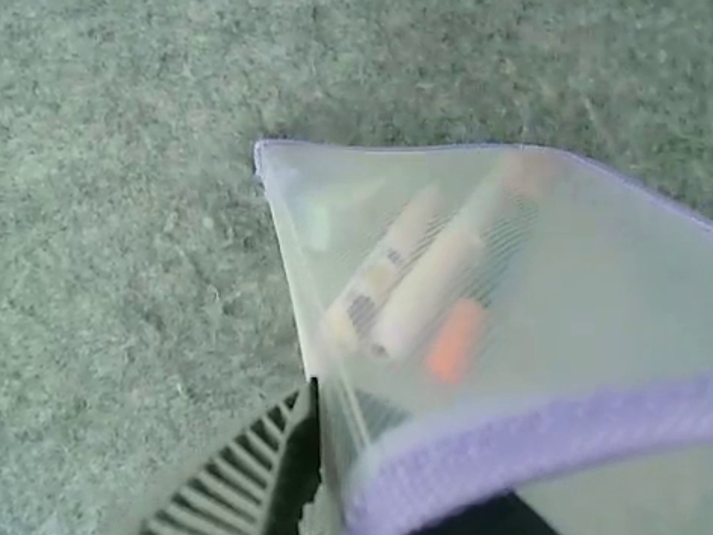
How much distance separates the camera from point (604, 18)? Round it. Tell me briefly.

The z-distance from the camera to point (604, 18) is 29 cm.

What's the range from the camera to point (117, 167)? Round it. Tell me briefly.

Relative to the camera, point (117, 167) sits at a depth of 28 cm.

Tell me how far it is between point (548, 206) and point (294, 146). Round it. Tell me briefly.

From point (548, 206) to point (294, 146) it is 11 cm.

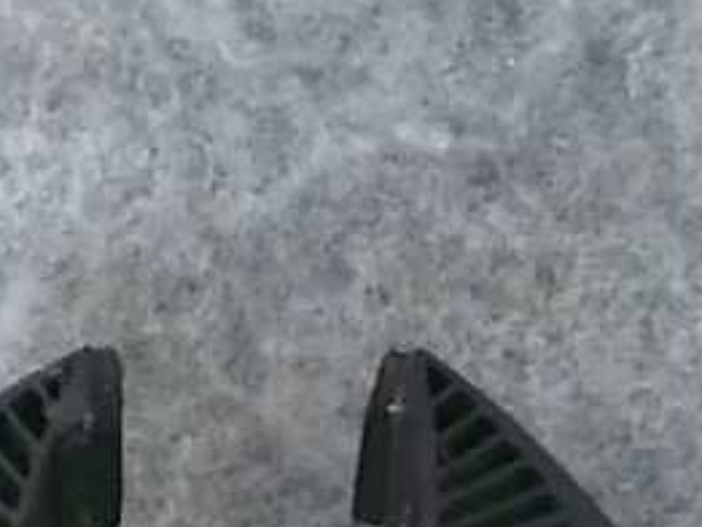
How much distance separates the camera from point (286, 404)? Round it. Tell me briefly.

The z-distance from the camera to point (286, 404) is 14 cm.

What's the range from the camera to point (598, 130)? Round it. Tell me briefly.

Relative to the camera, point (598, 130) sits at a depth of 14 cm.

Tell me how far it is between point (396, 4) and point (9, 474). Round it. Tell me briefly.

From point (396, 4) to point (9, 474) it is 7 cm.

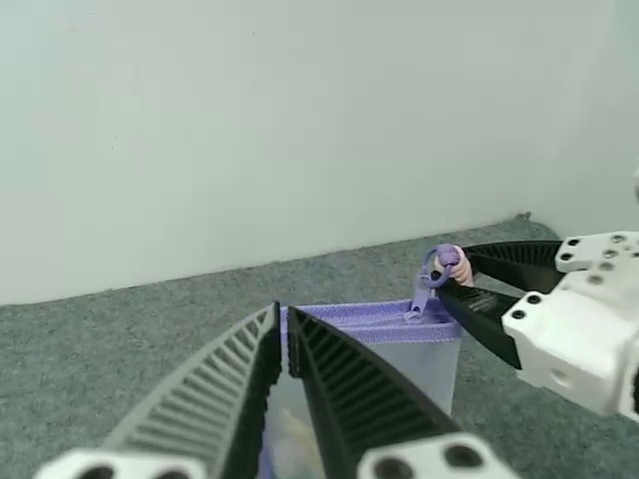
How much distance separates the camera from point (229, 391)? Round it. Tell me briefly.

The z-distance from the camera to point (229, 391) is 9 cm.

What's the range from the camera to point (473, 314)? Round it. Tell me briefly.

Relative to the camera, point (473, 314) sits at a depth of 21 cm.

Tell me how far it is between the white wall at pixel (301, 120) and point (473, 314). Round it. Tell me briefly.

From the white wall at pixel (301, 120) to point (473, 314) it is 38 cm.

